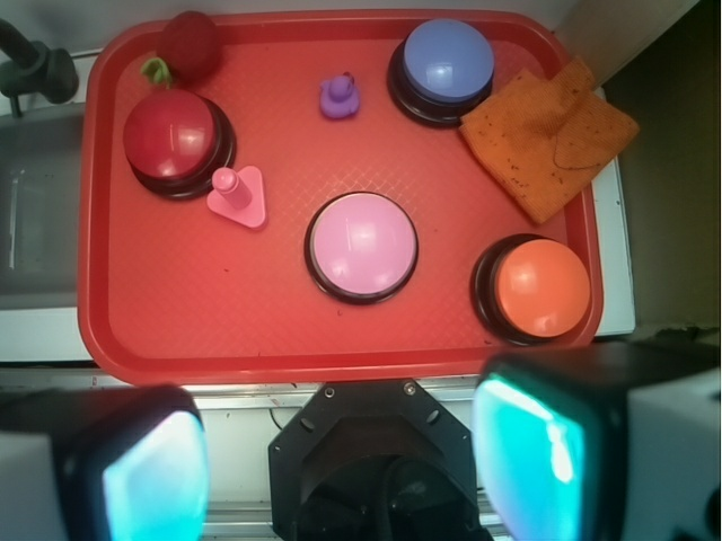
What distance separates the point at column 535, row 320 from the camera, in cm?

26cm

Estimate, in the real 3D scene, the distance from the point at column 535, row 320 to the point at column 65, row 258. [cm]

38cm

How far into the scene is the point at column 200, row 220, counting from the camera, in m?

0.29m

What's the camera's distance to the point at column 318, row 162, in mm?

299mm

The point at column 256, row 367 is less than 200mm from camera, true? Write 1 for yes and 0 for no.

0

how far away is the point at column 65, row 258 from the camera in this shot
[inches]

12in

